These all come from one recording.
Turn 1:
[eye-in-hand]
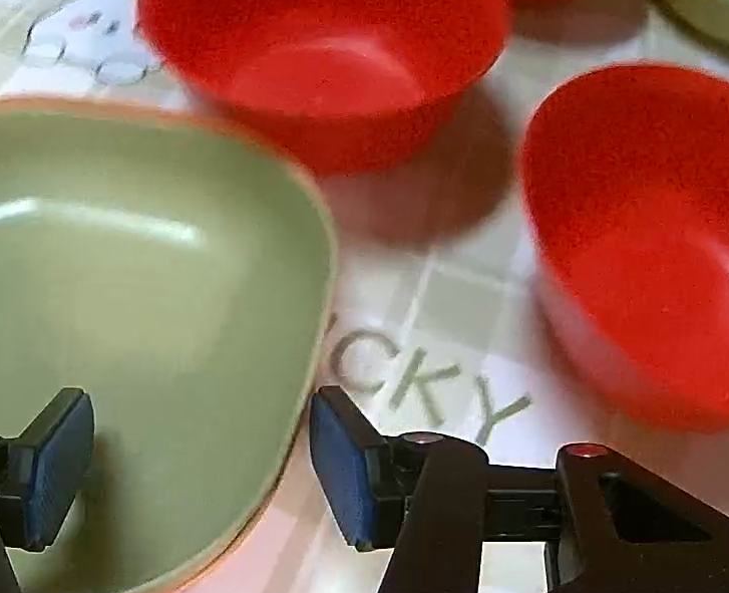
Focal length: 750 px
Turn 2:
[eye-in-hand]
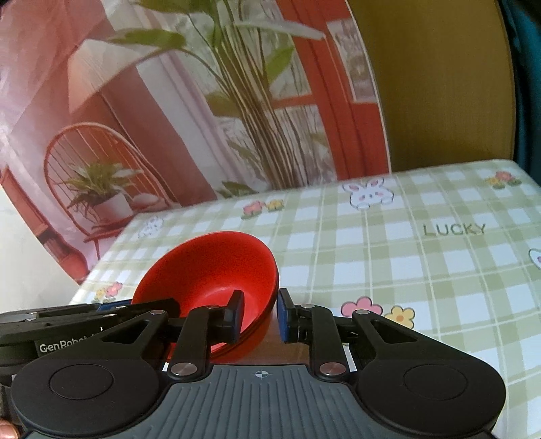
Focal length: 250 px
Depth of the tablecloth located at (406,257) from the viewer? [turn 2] 25.6 cm
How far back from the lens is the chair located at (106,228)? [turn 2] 72.8 cm
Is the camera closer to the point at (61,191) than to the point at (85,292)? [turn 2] no
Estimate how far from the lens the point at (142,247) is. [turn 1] 18.9 cm
